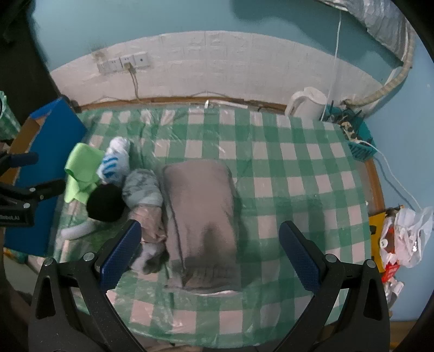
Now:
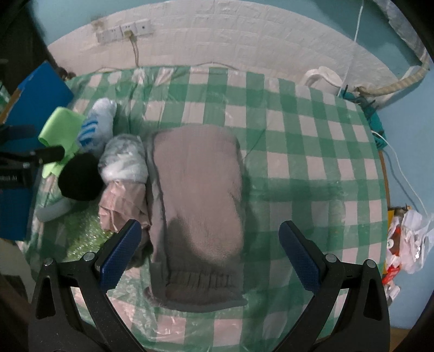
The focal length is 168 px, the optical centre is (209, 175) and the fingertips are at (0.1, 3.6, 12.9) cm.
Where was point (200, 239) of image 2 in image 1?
[204, 244]
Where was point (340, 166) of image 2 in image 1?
[318, 181]
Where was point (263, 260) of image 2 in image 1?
[256, 261]
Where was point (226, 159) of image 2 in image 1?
[220, 184]
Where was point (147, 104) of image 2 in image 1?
[155, 142]
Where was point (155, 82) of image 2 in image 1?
[160, 122]
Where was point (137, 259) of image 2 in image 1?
[155, 265]
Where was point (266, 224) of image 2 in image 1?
[256, 233]
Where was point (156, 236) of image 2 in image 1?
[171, 245]
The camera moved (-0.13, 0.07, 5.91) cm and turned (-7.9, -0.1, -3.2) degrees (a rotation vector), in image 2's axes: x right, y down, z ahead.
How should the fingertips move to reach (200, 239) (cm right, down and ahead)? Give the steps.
Same point in image 1: (204, 244)
Lens distortion: too large to triangulate
Depth by eye ≈ 12.9 cm
Right of the camera ≈ -0.8 cm
Down from the camera ≈ 5.2 cm
From the fingertips = (right, down, depth) - fingertips = (-0.8, 5.2, 12.9) - (0.1, 3.6, 12.9) = (-0.9, 1.6, 0.0) cm
Would closing now pinch that exact spot? maybe
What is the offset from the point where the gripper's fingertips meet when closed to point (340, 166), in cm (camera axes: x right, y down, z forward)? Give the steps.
Same point in image 1: (318, 181)
Lens distortion: too large to triangulate
Depth by eye ≈ 19.6 cm
Right of the camera ≈ 19.6 cm
Down from the camera ≈ -1.3 cm
From the fingertips = (right, down, depth) - fingertips = (19.6, -1.3, 19.6) - (0.1, 3.6, 12.9) = (19.5, -4.9, 6.7) cm
Would closing now pinch that exact spot? no
